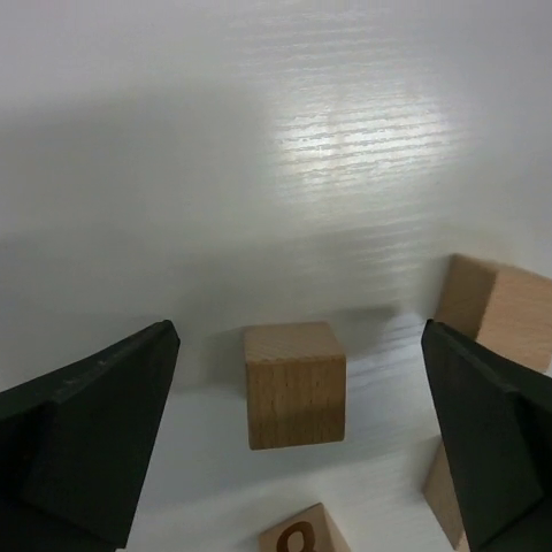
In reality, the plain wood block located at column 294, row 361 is 2.9 centimetres wide.
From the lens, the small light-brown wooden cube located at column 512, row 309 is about 13.8 centimetres away.
